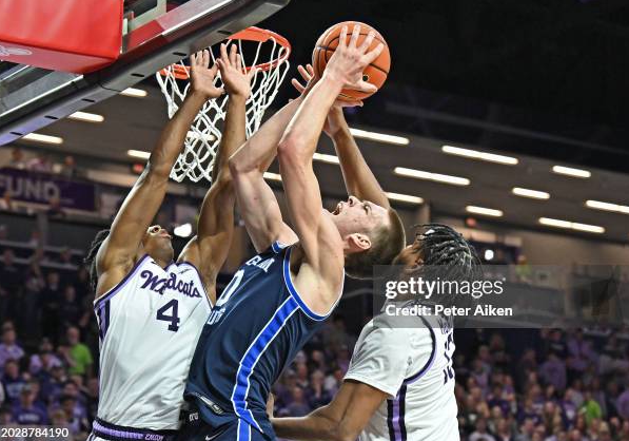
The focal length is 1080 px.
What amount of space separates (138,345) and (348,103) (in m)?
1.26

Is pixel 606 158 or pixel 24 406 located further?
pixel 606 158

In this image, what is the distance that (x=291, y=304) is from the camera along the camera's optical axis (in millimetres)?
3722

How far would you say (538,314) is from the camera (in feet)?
58.0

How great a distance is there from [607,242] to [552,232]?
1186mm

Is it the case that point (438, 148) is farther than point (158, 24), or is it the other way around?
point (438, 148)

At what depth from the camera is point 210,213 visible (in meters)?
4.65

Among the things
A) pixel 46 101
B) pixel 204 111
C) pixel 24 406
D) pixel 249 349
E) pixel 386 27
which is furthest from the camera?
pixel 386 27

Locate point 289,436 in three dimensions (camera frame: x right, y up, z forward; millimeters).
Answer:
(-97, -829, 4155)

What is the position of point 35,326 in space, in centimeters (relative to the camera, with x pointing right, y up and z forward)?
(-356, -135, 1379)

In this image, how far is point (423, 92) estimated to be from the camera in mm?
17204

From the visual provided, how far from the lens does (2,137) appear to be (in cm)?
487

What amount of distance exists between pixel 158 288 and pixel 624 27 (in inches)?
521

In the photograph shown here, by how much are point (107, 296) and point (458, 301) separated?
4.67 feet

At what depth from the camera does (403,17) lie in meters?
15.1

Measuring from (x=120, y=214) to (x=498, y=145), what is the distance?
1459 cm

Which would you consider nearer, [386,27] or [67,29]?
[67,29]

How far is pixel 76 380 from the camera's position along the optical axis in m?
12.1

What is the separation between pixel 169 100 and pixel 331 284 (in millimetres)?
2171

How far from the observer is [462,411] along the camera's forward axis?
14379mm

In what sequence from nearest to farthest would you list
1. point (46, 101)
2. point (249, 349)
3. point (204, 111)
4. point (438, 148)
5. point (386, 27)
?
point (249, 349) → point (46, 101) → point (204, 111) → point (386, 27) → point (438, 148)

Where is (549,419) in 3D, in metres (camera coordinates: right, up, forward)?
(3.23, -2.73, 14.85)

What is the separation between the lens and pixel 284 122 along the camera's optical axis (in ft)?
13.3
